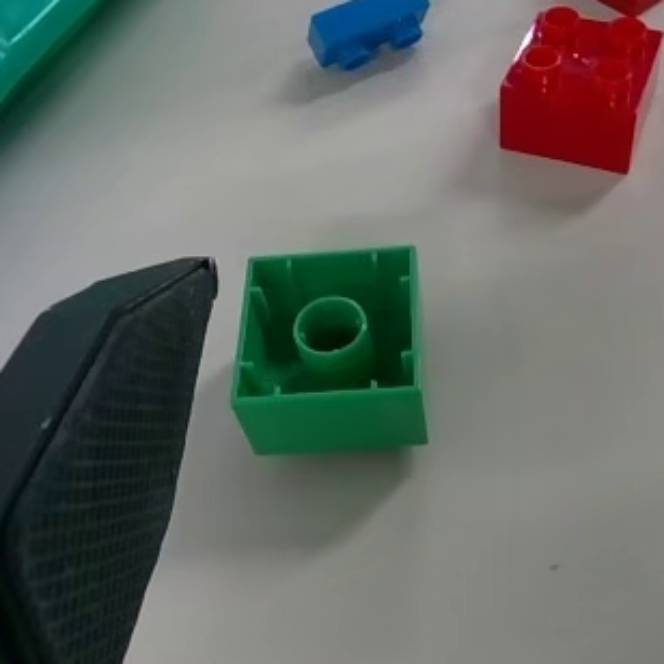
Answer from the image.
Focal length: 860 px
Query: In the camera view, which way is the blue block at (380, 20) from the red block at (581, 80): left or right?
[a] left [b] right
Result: a
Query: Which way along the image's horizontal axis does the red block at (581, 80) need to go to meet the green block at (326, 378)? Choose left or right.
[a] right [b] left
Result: b
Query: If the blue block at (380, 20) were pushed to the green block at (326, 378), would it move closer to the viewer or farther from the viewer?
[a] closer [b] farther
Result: a
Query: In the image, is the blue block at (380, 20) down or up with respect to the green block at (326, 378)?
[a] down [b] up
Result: b
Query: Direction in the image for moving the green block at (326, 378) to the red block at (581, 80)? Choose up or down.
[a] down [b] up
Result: b
